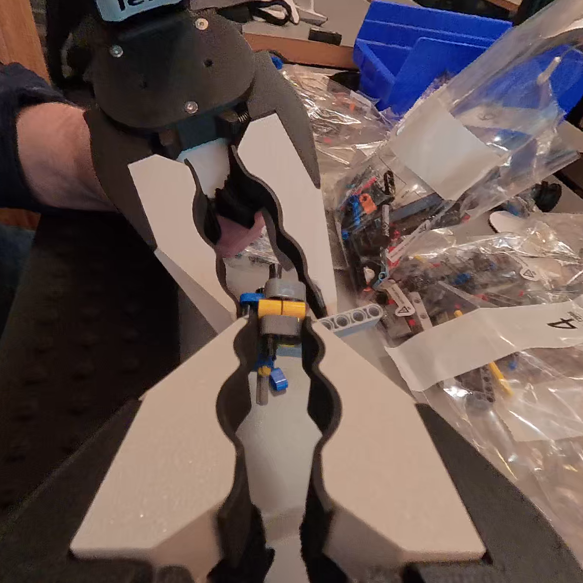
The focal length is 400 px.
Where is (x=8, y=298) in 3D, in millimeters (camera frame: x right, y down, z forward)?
(-304, 13, 426)

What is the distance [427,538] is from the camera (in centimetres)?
5.9

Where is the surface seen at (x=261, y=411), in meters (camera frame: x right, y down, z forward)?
(-0.018, 0.074, 0.231)

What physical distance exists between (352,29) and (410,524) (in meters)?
1.03

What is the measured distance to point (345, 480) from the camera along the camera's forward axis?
0.07 metres

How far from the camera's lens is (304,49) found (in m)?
0.77

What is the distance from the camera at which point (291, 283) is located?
0.15 meters

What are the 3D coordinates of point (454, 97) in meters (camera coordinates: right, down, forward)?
(0.112, -0.128, 0.313)

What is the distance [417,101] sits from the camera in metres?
0.56

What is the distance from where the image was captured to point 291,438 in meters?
0.22

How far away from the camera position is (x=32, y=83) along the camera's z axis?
314 millimetres

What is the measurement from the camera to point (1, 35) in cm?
59.8

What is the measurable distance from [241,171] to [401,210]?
7.05 inches

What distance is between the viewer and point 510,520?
63mm
